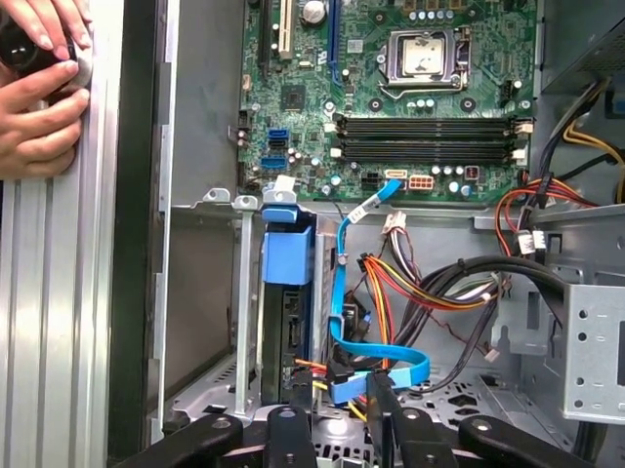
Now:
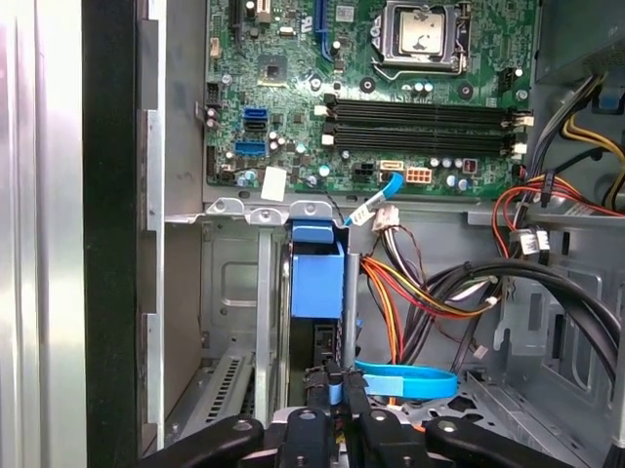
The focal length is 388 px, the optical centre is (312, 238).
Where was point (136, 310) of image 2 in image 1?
[146, 270]
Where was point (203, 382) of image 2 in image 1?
[225, 360]
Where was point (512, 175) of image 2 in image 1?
[517, 180]
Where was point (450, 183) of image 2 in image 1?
[453, 189]
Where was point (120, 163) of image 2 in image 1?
[140, 162]
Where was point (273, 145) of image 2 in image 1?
[291, 159]
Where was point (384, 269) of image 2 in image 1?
[380, 265]
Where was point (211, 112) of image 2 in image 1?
[241, 134]
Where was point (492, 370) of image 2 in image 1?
[508, 376]
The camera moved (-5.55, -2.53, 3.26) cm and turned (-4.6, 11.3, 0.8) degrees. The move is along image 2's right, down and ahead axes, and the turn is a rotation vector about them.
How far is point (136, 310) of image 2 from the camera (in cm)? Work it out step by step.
Same point in image 1: (146, 270)
Lens distortion: small
With the camera's turn undone = (146, 270) rotated by (4.6, -11.3, -0.8) degrees = (47, 244)
Disparity in x = 47 - 136 = -89 px
Pixels from centre = 47 - 312 = -265 px
Depth = (focal length * move right - pixels from centre * move ahead) / disparity = (388 * (-5.55) - (-265) * 3.26) / (-89) = (-2153.4 - (-863.9)) / (-89) = -1289.5 / (-89) = 14.5 cm
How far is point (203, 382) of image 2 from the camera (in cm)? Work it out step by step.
Same point in image 1: (225, 360)
Lens distortion: small
With the camera's turn undone = (225, 360) rotated by (4.6, -11.3, -0.8) degrees = (144, 335)
Disparity in x = 144 - 203 = -59 px
Pixels from centre = 144 - 312 = -168 px
Depth = (focal length * move right - pixels from centre * move ahead) / disparity = (388 * (-5.55) - (-168) * 3.26) / (-59) = (-2153.4 - (-547.68)) / (-59) = -1605.72 / (-59) = 27.2 cm
